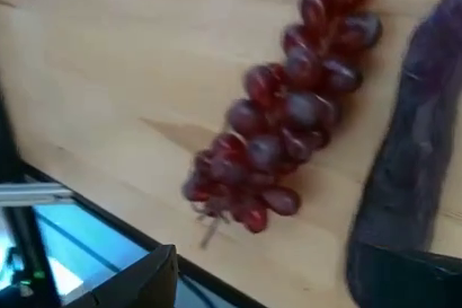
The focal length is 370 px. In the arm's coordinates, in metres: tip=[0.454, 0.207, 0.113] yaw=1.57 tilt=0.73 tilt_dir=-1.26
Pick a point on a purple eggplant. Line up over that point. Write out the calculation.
Purple eggplant: at (401, 190)
Spot straight below the gripper: (377, 164)
Error right in the image ≈ 0.013 m
Error up in the image ≈ -0.009 m
Image right, in the arm's axes = (cos(yaw), sin(yaw)) = (cos(1.57), sin(1.57)) = (0.001, 1.000)
Image up, in the arm's axes = (-sin(yaw), cos(yaw)) = (-1.000, 0.001)
Move = error right × image right + error up × image up = 0.013 × (0.001, 1.000) + (-0.009) × (-1.000, 0.001) = (0.009, 0.013) m
Goal = tip + move = (0.454, 0.207) + (0.009, 0.013) = (0.463, 0.220) m
Distance to move = √(0.009² + 0.013²) = 0.016 m
Lined up before moving (within 0.02 m)? 0.016 < 0.02, so yes
